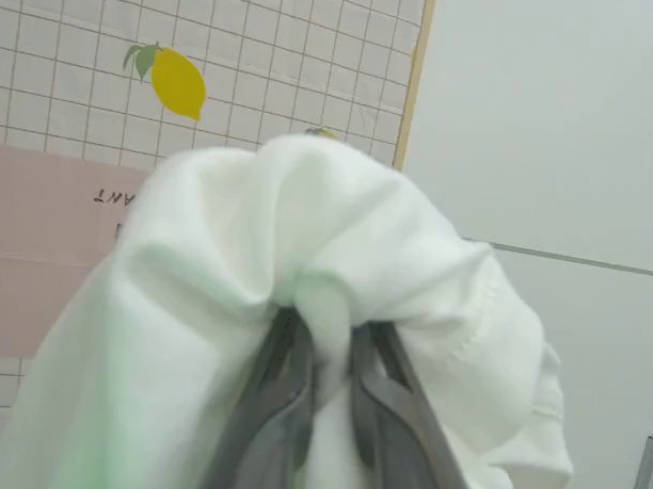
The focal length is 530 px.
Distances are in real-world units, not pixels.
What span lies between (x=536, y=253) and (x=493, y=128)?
364mm

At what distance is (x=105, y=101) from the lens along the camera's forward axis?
754mm

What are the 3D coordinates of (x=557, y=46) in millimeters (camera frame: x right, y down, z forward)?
(547, -473, 1272)

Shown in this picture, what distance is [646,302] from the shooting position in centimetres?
159.2

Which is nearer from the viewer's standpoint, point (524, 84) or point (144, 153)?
point (144, 153)

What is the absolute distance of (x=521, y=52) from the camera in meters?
1.25

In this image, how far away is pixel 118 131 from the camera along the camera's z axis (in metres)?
0.77

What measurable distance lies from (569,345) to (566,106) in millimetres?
657

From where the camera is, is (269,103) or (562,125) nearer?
(269,103)

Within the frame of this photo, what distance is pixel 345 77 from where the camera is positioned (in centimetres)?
89.9

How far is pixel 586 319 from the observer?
151.7 cm

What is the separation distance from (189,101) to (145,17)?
128 mm

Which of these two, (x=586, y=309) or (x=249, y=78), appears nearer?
(x=249, y=78)

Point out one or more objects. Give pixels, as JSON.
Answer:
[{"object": "garment", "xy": [232, 230]}]

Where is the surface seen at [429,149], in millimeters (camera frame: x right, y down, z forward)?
(236, -220, 1226)

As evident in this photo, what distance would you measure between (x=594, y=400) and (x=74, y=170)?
1534 millimetres

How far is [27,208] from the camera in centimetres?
73.2

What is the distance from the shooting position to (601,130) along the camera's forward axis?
140.6 cm
